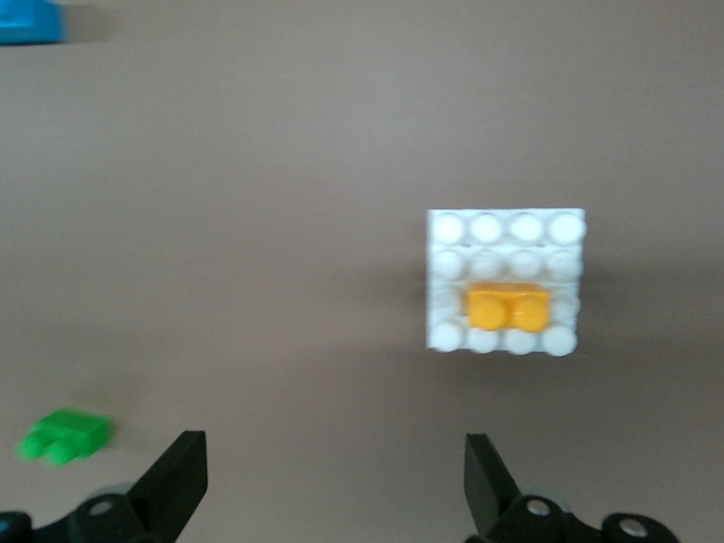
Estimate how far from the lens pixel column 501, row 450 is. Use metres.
The camera is 0.423 m from pixel column 501, row 450.
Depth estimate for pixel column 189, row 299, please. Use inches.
Maybe 17.5 in.
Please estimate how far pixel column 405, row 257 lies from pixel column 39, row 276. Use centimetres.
Approximately 39.7 cm.
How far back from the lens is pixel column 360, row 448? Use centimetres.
About 44.8 cm.
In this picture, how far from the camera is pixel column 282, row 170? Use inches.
Pixel column 282, row 170 sits about 15.8 in away.
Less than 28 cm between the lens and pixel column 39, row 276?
no
